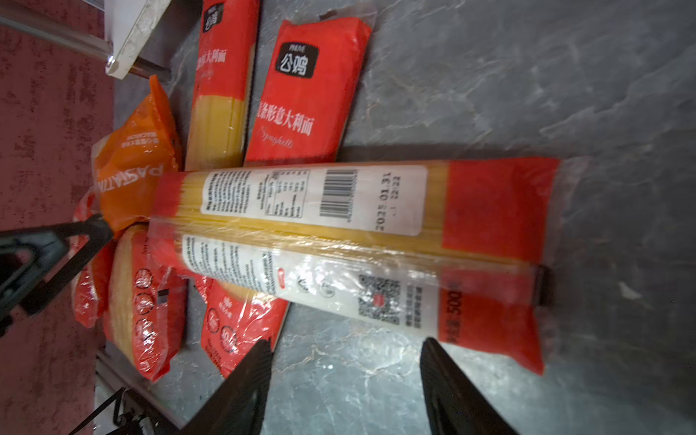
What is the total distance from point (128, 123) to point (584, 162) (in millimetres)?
447

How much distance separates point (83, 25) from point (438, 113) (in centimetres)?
80.9

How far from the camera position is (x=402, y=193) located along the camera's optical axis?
13.4 centimetres

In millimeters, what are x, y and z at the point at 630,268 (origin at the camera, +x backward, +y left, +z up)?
(-107, -117, -20)

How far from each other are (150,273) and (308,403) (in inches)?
8.65

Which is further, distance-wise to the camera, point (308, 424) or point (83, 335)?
point (83, 335)

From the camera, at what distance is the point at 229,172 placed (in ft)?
0.61

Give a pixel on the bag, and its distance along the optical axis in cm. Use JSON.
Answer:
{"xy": [338, 226], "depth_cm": 14.6}

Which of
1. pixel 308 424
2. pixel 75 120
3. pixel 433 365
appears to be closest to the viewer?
pixel 433 365

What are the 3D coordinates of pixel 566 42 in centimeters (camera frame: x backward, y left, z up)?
(-11.8, -10.3, 7.7)

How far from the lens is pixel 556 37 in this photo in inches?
4.72

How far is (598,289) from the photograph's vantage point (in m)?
0.11

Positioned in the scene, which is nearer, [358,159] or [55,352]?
[358,159]

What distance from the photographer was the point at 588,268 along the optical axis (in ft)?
0.37

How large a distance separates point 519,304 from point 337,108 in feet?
0.48

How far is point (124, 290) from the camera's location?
11.59 inches

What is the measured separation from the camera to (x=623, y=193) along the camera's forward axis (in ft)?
0.35

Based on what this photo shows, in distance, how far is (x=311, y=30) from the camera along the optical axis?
169 mm
